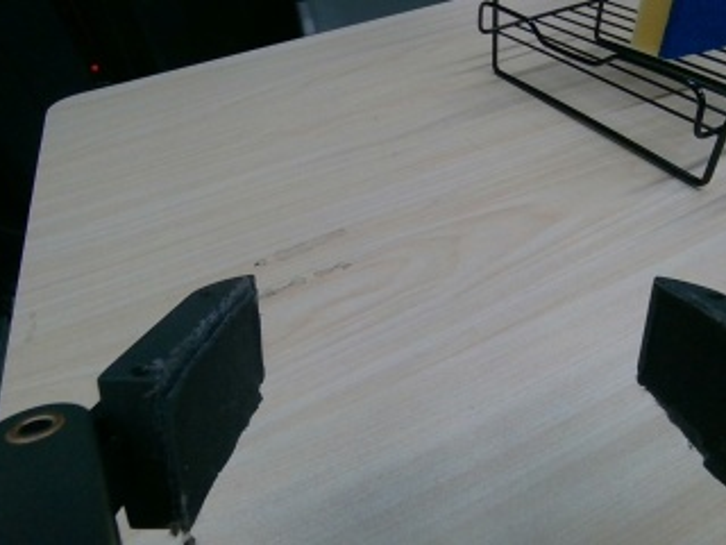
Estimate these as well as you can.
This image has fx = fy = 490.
How much distance separates the camera from the sponge at [697, 23]? Give it in centimeters.
Answer: 28.9cm from the camera.
Tell me how far it is between pixel [416, 187] and the sponge at [697, 23]. Give it in centimeters.
Answer: 20.7cm
What's the distance to pixel [416, 187] from the camera position? Give it in centimeters.
Answer: About 29.4cm.
Does pixel [606, 521] lie farther from the camera than pixel [350, 185]?
Answer: nope
